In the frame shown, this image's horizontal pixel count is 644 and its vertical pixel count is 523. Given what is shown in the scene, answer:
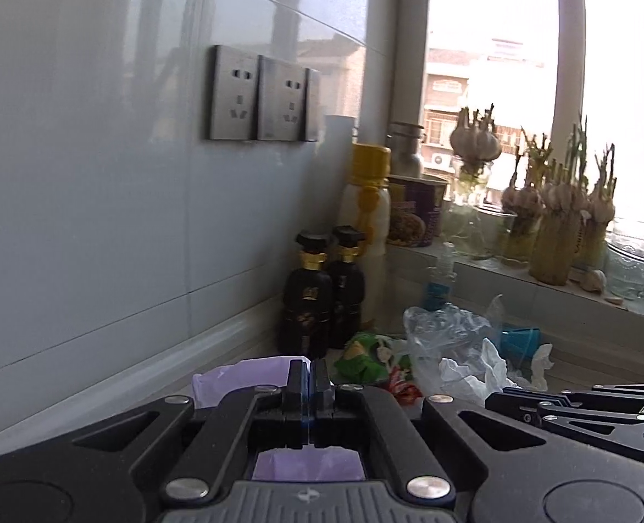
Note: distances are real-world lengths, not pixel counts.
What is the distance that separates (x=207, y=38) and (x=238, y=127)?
0.09 meters

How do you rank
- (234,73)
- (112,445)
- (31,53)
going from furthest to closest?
(234,73), (31,53), (112,445)

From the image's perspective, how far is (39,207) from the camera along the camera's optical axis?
216 millimetres

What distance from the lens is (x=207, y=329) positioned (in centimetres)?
36.8

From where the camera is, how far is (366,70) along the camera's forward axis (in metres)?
0.52

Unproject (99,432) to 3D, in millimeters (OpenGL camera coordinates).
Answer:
(-46, -35, -68)

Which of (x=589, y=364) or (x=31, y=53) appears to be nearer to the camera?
(x=31, y=53)

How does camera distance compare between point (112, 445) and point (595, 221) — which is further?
point (595, 221)

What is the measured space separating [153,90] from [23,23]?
4.66 inches

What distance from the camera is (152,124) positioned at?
0.28 m

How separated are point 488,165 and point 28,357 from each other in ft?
1.80

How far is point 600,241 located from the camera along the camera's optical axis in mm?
445

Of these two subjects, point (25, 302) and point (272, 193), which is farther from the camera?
point (272, 193)

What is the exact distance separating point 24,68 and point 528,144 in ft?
1.83

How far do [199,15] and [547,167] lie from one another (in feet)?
1.48

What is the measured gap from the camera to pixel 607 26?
0.44 metres

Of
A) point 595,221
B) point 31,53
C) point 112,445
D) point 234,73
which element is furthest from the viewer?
point 595,221

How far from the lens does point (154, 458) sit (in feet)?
0.22

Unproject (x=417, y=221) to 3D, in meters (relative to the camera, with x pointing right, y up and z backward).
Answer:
(0.129, 0.055, -0.531)

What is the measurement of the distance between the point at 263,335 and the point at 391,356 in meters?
0.14

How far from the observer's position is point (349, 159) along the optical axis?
1.720ft

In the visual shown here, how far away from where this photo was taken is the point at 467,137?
0.49 m

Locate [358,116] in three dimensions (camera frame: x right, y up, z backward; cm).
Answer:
(5.0, 19.8, -52.0)
